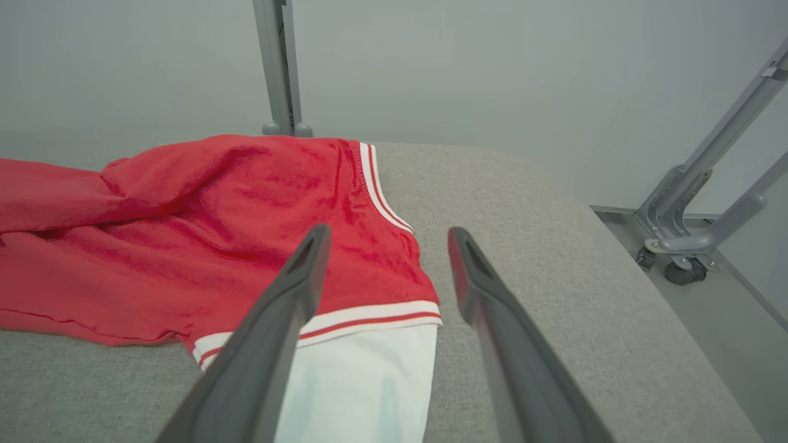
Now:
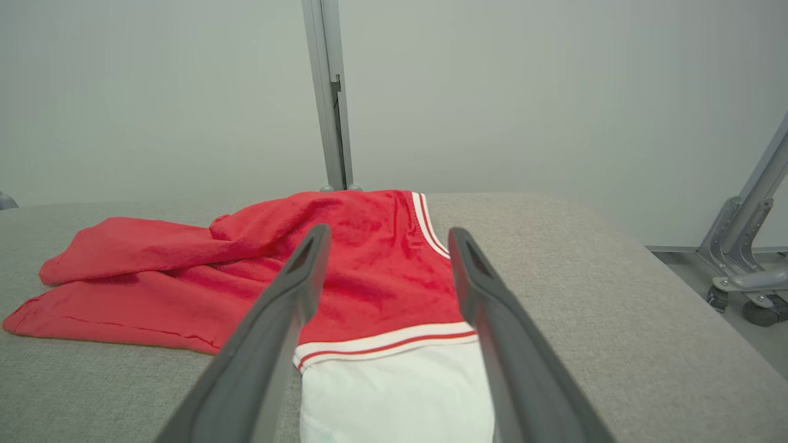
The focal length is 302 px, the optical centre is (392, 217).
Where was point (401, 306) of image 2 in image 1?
[334, 285]
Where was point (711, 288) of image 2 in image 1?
[642, 248]
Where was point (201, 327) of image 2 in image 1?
[80, 309]
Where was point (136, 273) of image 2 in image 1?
[2, 234]
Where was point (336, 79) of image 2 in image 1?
out of view
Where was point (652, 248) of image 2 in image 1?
[595, 208]
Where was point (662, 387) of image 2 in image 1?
[599, 372]
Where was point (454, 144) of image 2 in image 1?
[416, 85]
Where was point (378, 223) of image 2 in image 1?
[316, 179]
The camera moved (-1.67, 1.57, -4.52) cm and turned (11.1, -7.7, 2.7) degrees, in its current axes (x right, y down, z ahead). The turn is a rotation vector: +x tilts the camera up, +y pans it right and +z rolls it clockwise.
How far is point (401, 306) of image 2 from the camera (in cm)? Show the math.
Match in image 1: (334, 285)
Lens distortion: small
Corrected for the turn = (334, 285) rotated by (-11.1, 7.7, -2.7) degrees = (378, 350)
Disparity in y = 350 - 306 = 44 px
Pixels from centre = 350 - 217 = 133 px
Depth = (focal length * move down - pixels from centre * move ahead) / disparity = (302 * 1.57 - 133 * (-4.52)) / 44 = (474.14 - (-601.16)) / 44 = 1075.3 / 44 = 24.4 cm
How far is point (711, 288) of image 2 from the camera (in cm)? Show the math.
Match in image 1: (642, 248)
Lens distortion: too large to triangulate
Depth ≈ 69.3 cm
